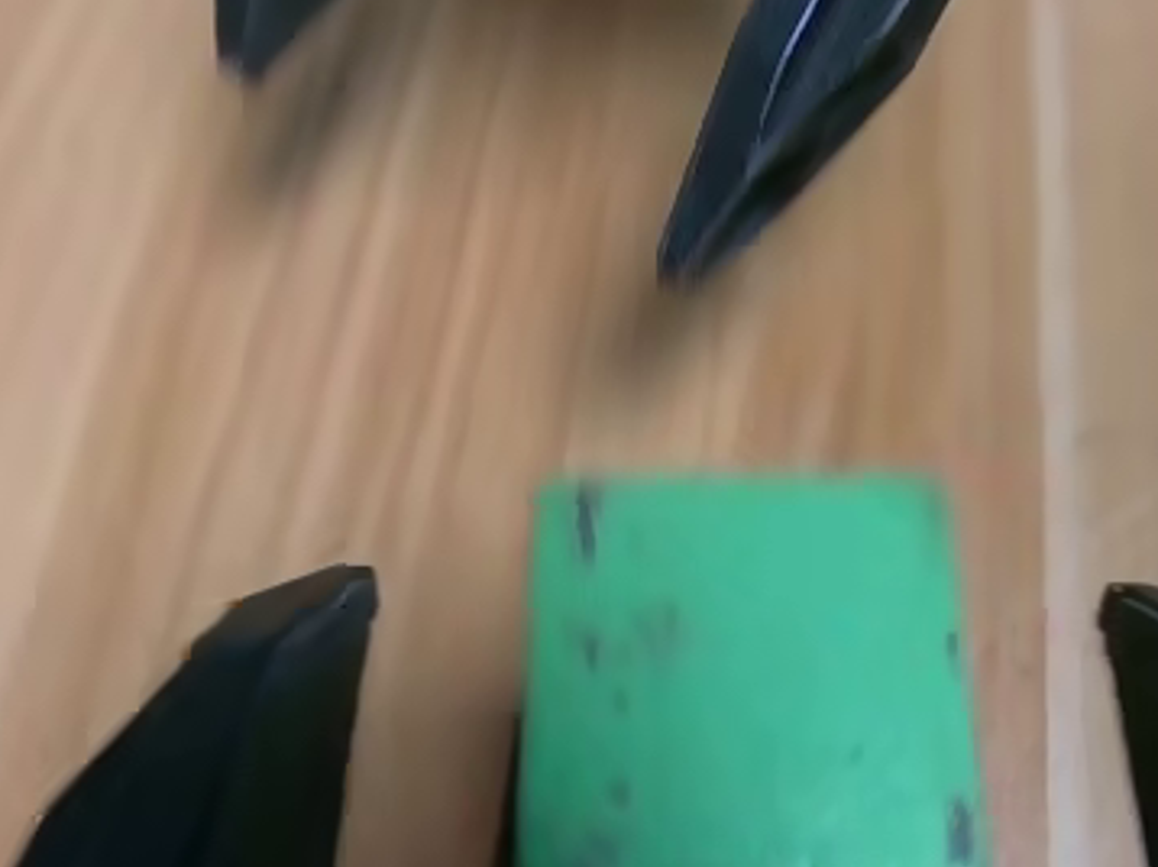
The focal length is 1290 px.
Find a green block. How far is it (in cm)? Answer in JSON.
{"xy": [745, 684], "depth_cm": 11.8}
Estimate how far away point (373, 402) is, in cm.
22.5
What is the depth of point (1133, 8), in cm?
26.8
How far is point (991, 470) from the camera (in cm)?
21.8
